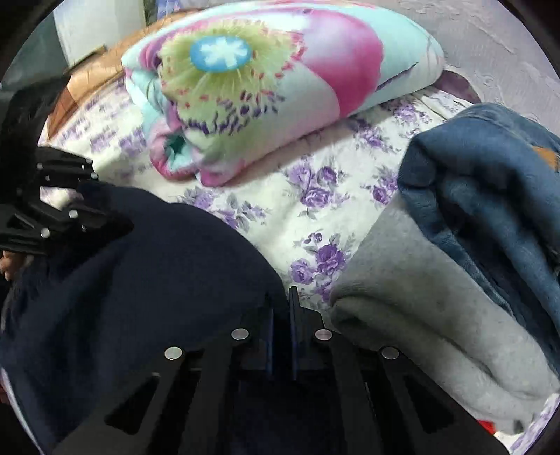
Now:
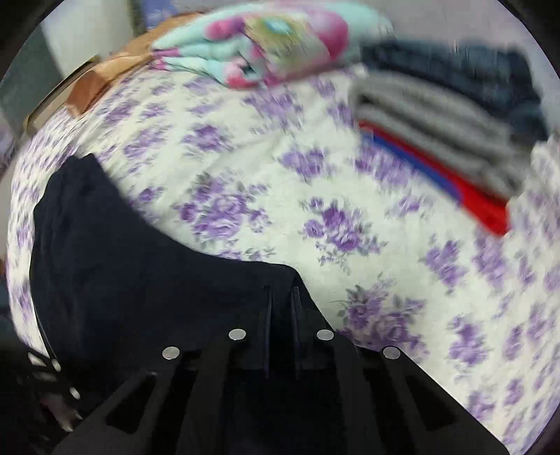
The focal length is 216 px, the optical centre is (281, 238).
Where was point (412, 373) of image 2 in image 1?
on the gripper
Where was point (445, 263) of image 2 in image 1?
out of view
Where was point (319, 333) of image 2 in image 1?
on the gripper
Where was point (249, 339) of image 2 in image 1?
on the gripper
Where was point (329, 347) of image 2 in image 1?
on the gripper
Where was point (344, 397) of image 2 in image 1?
on the gripper
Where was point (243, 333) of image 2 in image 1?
on the gripper
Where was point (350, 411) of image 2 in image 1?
on the gripper
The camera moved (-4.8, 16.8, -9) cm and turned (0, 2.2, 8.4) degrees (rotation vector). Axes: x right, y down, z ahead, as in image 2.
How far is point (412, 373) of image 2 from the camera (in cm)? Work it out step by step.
Match in image 1: it moves with the camera, so can't triangulate
Depth ≈ 5.2 cm
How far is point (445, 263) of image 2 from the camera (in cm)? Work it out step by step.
Match in image 1: out of view, so can't triangulate
Depth ≈ 14.3 cm
